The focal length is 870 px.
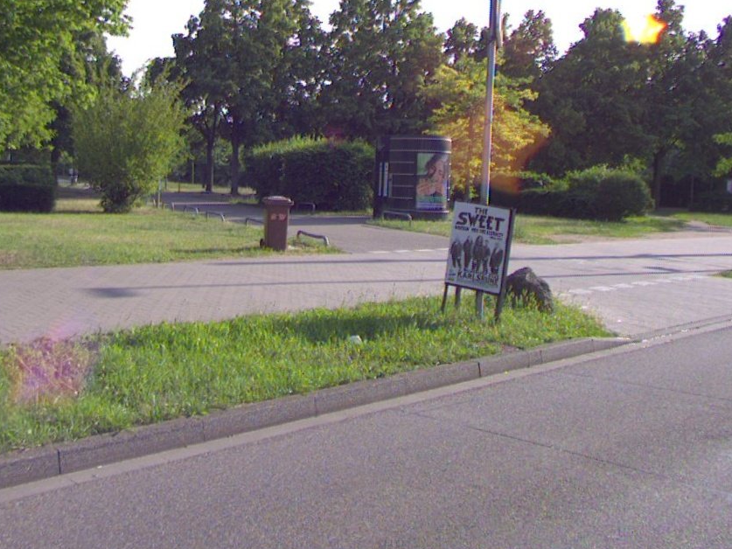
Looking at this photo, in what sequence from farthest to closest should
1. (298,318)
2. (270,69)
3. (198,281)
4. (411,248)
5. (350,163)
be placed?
(270,69) > (350,163) > (411,248) > (198,281) > (298,318)

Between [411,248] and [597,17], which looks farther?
[597,17]

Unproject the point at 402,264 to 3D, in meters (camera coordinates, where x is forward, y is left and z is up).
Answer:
(13.94, -0.53, 0.15)

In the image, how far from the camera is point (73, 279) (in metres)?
9.85

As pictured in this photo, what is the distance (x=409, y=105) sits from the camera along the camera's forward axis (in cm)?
5109

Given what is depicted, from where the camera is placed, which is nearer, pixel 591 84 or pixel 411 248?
pixel 411 248

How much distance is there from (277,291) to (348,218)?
664 inches

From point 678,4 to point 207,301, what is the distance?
187 ft

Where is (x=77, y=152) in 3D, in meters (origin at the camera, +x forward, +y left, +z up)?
(26.86, 9.28, 3.74)

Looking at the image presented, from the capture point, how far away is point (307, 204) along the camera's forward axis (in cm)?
3309

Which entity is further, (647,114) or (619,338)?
(647,114)

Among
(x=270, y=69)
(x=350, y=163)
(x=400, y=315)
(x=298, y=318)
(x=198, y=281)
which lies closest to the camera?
(x=298, y=318)

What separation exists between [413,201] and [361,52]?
81.1 ft

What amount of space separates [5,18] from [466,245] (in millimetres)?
7467

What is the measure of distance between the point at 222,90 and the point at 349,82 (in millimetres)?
7484

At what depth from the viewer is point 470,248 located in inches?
373

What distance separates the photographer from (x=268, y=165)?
35738mm

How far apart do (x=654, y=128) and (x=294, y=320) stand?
2190 inches

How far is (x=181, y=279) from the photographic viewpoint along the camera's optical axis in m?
10.5

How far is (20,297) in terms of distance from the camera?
27.4 ft

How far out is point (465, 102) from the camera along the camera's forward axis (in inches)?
1363

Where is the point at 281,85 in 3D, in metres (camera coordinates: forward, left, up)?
(47.80, 4.70, 10.13)

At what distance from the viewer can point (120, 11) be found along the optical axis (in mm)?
12420
